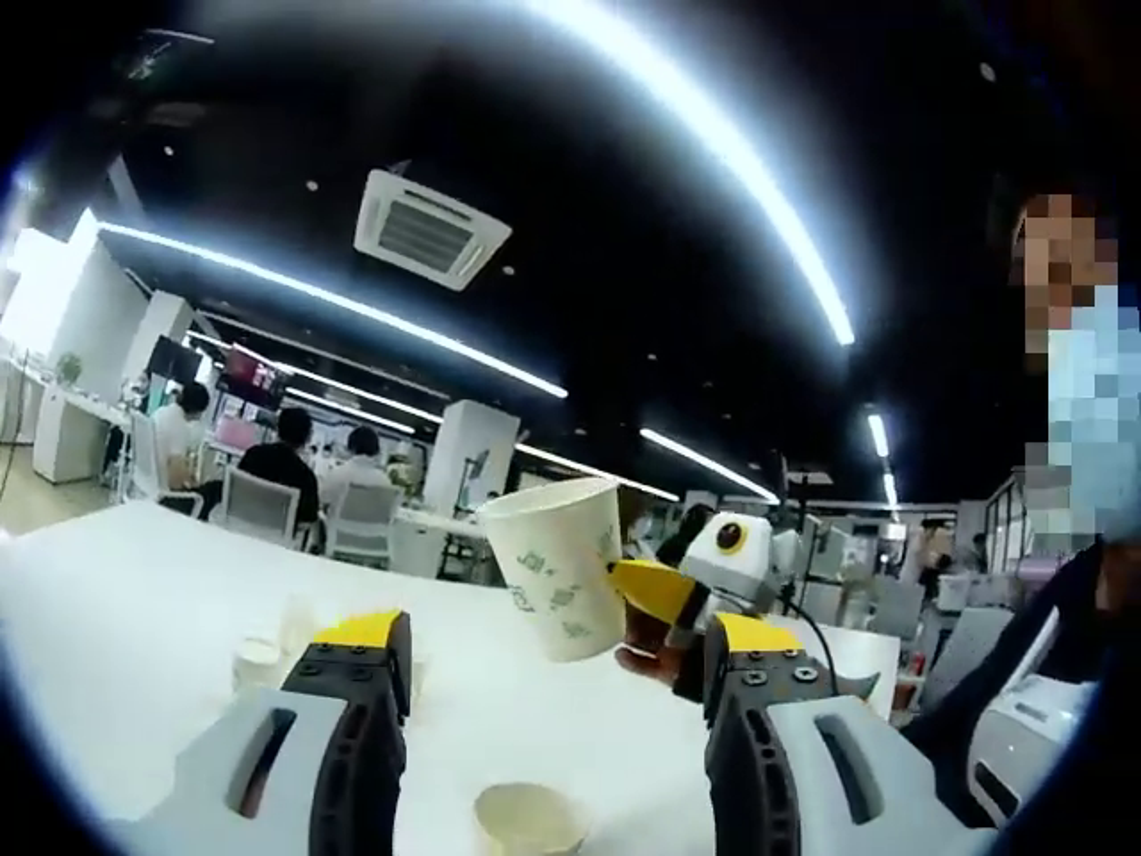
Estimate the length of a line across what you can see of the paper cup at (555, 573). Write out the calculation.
Physical size ≈ 5.3 cm
Opposite edges: (508, 586), (617, 558)
Size in the image = √((617 - 508)² + (586 - 558)²) = 113 px
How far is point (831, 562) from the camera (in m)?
4.132
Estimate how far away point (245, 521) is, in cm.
141.4
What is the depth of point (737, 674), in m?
0.071
